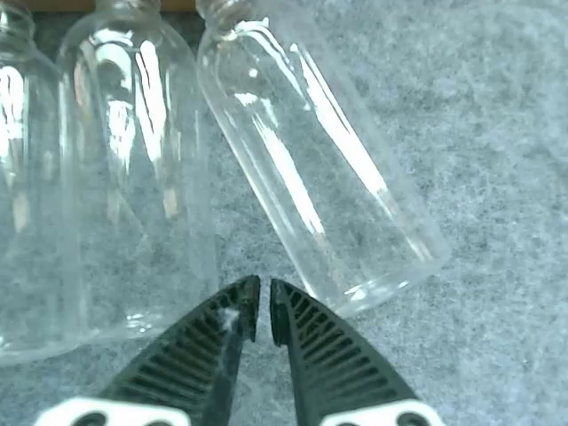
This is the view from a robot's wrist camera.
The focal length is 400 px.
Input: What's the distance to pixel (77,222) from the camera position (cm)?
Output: 13.8
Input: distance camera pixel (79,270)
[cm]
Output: 13.6
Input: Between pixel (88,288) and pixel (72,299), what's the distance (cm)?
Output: 0.6
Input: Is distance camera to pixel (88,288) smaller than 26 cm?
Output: yep
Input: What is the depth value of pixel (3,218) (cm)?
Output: 13.8
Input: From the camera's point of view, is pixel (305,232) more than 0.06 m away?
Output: yep
